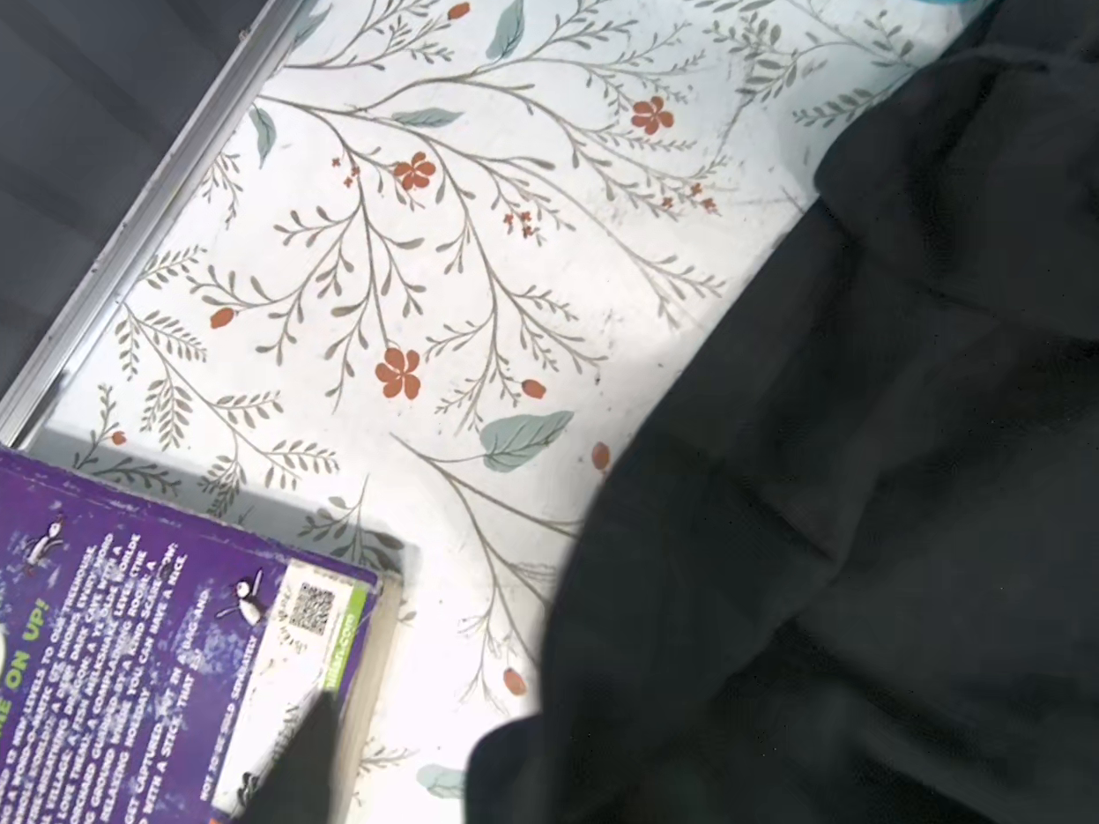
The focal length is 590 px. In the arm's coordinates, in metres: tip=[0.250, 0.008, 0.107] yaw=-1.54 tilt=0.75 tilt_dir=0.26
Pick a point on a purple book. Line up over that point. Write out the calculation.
Purple book: at (64, 679)
Going straight down, the gripper lands at: (532, 641)
Gap right in the image ~ -0.149 m
Gap up in the image ~ -0.010 m
Image right, in the arm's axes = (cos(yaw), sin(yaw)) = (cos(-1.54), sin(-1.54)) = (0.031, -1.000)
Image up, in the arm's axes = (-sin(yaw), cos(yaw)) = (1.000, 0.031)
Move = gap right * image right + gap up * image up = -0.149 * (0.031, -1.000) + (-0.010) * (1.000, 0.031) = (-0.015, 0.149) m
New position = tip + move = (0.250, 0.008) + (-0.015, 0.149) = (0.235, 0.157) m
Distance to move = sqrt((-0.015)**2 + 0.149**2) = 0.150 m
Lined up before moving (within 0.02 m)? 0.150 >= 0.02, so no
